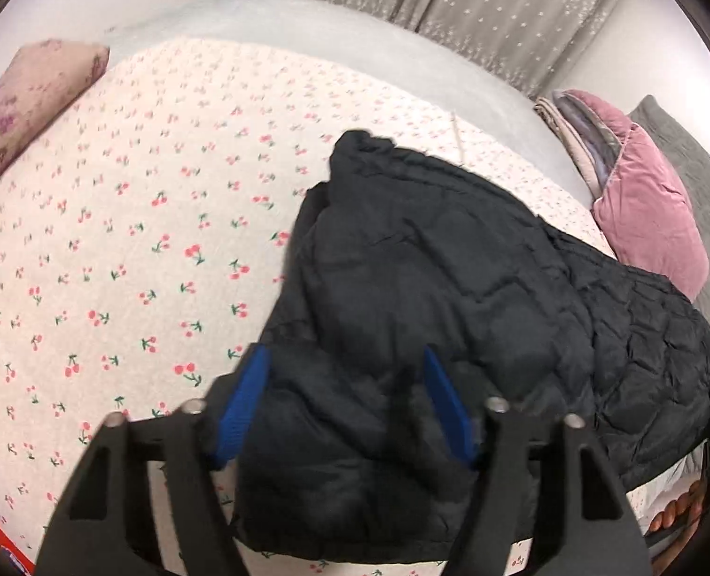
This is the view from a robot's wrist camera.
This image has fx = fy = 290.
cherry-print sheet visible?
Yes.

Looking from the camera, how much further away is the surface at (x=213, y=135) than the surface at (x=437, y=378), in millimeters?
148 millimeters.

Could you estimate how far the surface at (x=140, y=217) is from the camera, in millimeters?
181 millimeters.

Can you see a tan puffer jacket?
No.

Give a pixel on a black quilted jacket, and its distance along the optical axis in millimeters.
(x=449, y=286), 203 millimeters

